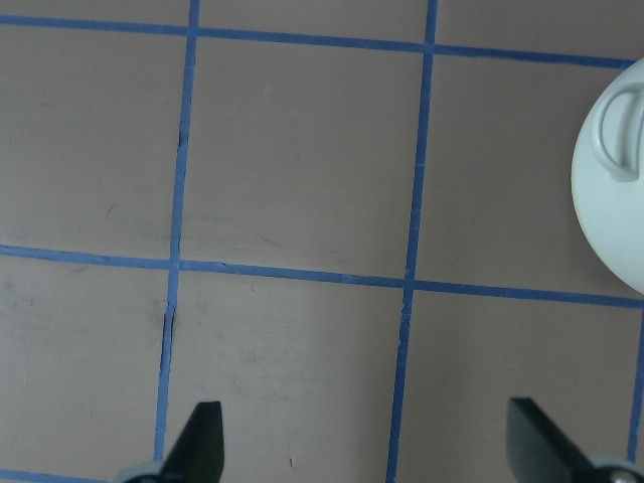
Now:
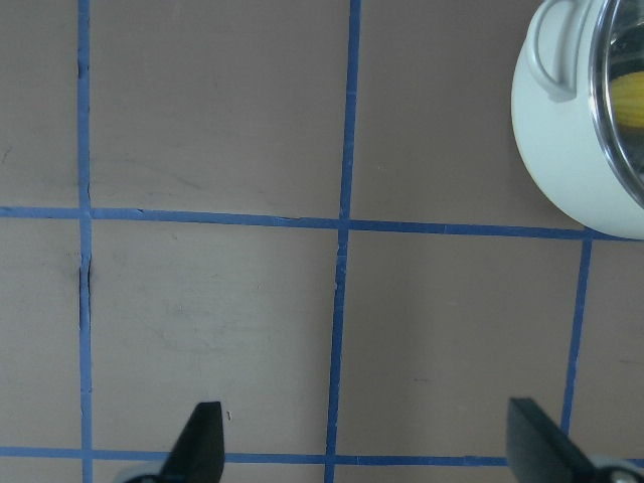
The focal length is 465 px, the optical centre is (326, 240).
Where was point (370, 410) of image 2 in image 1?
[429, 467]
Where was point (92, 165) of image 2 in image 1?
[183, 222]
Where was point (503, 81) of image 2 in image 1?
[563, 156]
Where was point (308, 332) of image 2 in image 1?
[371, 386]
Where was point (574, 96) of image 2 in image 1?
[636, 177]
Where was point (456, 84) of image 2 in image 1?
[518, 158]
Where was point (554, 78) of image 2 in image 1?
[617, 161]
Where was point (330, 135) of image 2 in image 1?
[399, 201]
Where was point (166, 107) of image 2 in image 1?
[252, 173]
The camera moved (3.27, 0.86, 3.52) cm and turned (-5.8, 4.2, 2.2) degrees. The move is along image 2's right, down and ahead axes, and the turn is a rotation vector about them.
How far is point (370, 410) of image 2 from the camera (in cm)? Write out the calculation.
Match in image 1: (429, 467)
Lens distortion: small
With the camera's turn undone = (429, 467) rotated by (5.8, -4.2, -2.2) degrees = (397, 405)
Shift in x = 397 - 370 = 27 px
Pixels from centre = 397 - 326 = 71 px
Depth = (focal length * move right - pixels from centre * move ahead) / shift = (465 * 3.27 - 71 * 3.52) / 27 = (1520.55 - 249.92) / 27 = 1270.63 / 27 = 47.1 cm
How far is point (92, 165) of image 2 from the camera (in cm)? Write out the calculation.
Match in image 1: (183, 222)
Lens distortion: small
With the camera's turn undone = (183, 222) rotated by (5.8, -4.2, -2.2) degrees = (142, 180)
Shift in x = 142 - 92 = 50 px
Pixels from centre = 142 - 326 = -184 px
Depth = (focal length * move right - pixels from centre * move ahead) / shift = (465 * 3.27 - (-184) * 3.52) / 50 = (1520.55 - (-647.68)) / 50 = 2168.23 / 50 = 43.4 cm
